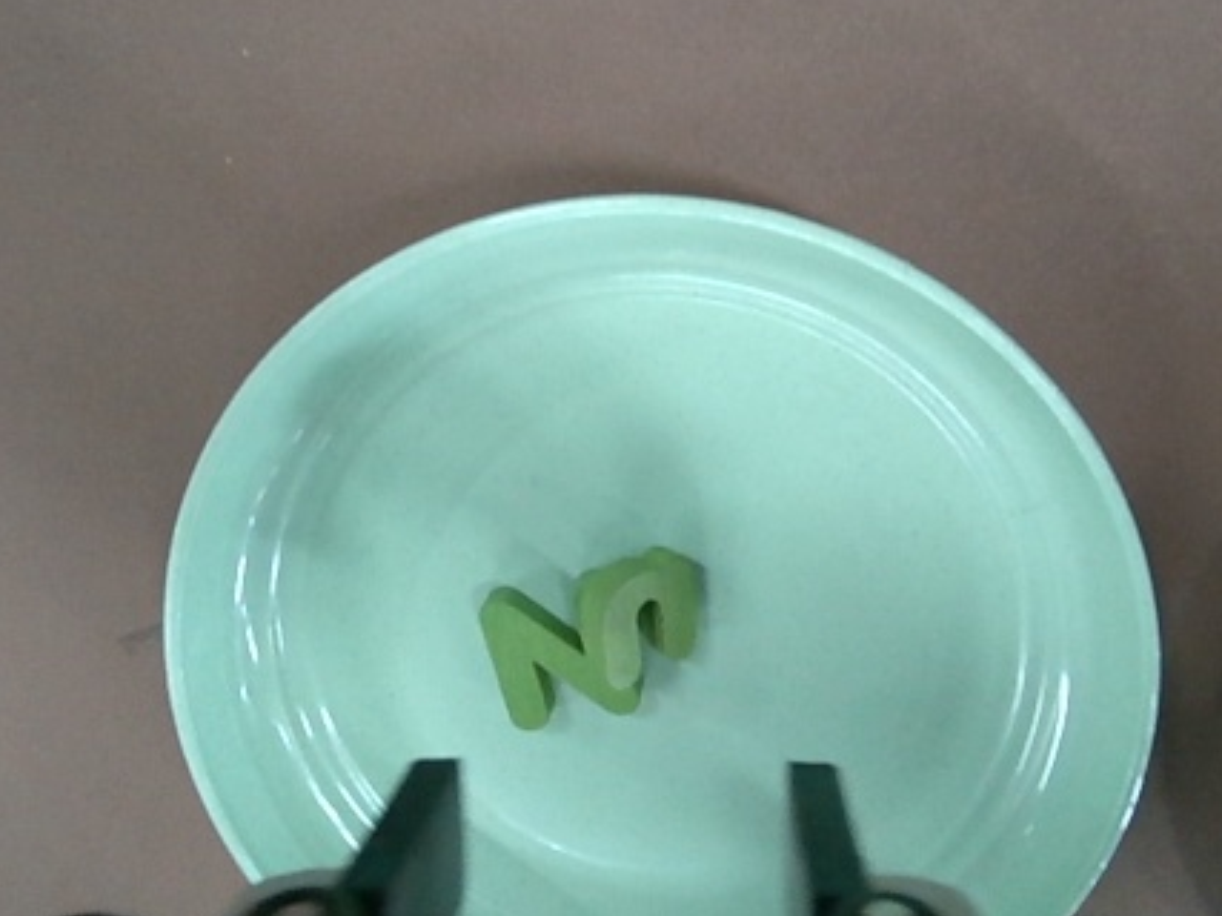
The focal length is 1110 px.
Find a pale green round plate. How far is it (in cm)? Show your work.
Location: (562, 387)
Edges: (227, 838), (1082, 423)
Apparent size = sqrt((1082 - 227)^2 + (838 - 423)^2) = 950 px
Physical size: about 19.5 cm
Distance = focal length * physical size / apparent size = 1110 * 19.5 / 950 = 22.8 cm
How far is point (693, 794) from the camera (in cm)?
25.0
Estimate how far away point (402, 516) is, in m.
0.235
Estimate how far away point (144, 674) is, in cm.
25.8
